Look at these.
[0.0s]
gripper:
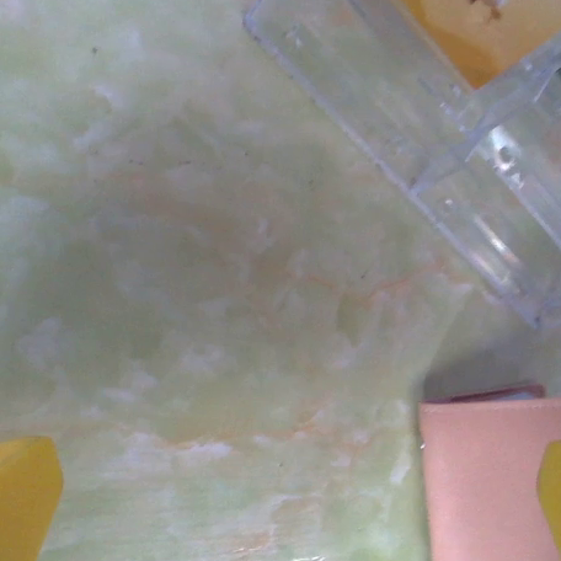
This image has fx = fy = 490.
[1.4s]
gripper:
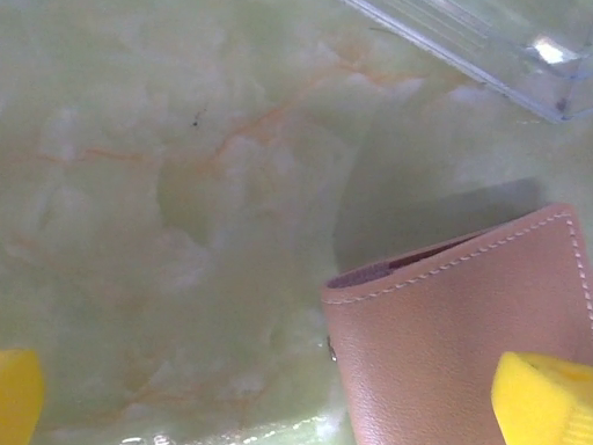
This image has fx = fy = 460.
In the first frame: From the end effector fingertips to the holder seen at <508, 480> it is 128 millimeters.
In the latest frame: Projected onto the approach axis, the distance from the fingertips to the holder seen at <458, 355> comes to 7 millimeters.
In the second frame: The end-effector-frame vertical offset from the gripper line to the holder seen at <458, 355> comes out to 10 millimeters down.
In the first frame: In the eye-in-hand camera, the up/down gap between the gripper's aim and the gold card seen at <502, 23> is 69 millimeters up.
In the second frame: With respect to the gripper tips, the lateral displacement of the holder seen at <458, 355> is 45 millimeters right.
